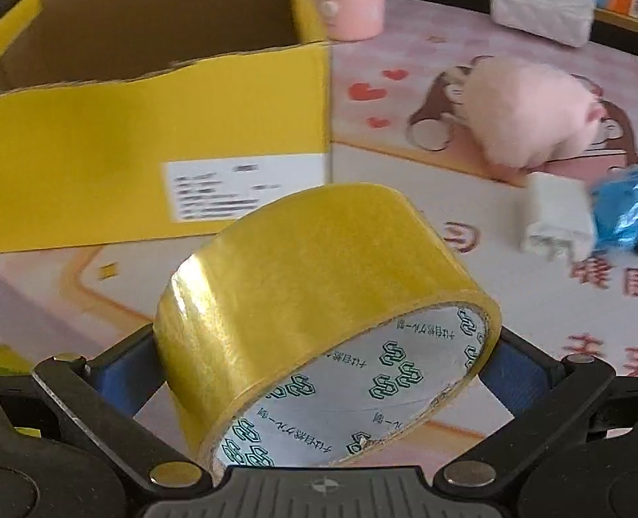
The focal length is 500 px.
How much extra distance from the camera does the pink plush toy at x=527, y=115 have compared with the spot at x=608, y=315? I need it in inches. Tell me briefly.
Roughly 1.8 in.
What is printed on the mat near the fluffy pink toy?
Red hearts and cartoon animals
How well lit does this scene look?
Fairly evenly lit
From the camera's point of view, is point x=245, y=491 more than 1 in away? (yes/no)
Yes
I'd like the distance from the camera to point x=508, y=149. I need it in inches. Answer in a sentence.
Point x=508, y=149 sits about 12.1 in away.
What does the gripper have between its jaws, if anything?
It has a roll of yellowish packing tape between its jaws.
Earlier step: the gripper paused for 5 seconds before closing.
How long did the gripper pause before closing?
It paused for 5 seconds before closing.
